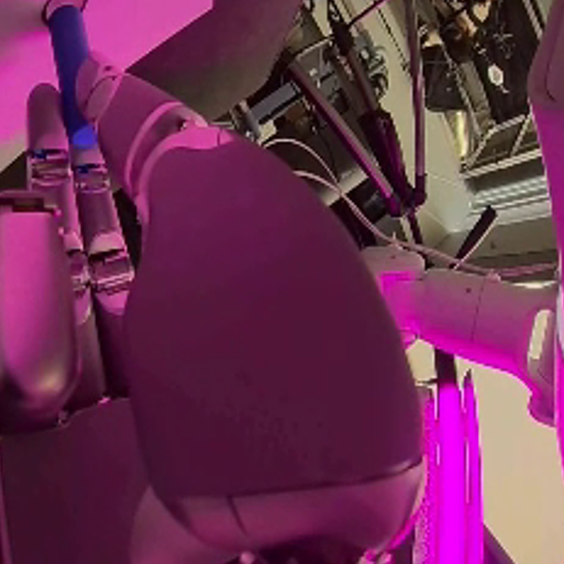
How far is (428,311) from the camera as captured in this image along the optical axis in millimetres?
463

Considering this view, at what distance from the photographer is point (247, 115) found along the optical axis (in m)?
1.201

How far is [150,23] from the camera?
16.2 cm

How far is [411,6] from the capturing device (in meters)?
0.542

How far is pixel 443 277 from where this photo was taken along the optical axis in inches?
18.31

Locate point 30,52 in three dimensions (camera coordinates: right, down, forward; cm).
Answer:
(-10.9, -8.2, 10.0)

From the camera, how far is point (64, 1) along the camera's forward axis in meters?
0.091

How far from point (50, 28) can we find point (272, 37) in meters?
0.324

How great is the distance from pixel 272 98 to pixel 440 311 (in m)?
1.041

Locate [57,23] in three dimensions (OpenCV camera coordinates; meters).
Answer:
(-0.085, -0.082, 0.090)

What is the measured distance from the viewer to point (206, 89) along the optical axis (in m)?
0.369

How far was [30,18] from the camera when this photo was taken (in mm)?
85

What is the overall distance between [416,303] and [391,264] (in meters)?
0.059

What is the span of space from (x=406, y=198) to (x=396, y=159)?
6.8cm

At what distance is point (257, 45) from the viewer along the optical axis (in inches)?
13.84

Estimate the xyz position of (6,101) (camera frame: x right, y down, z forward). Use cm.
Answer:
(-13.8, -7.2, 11.5)
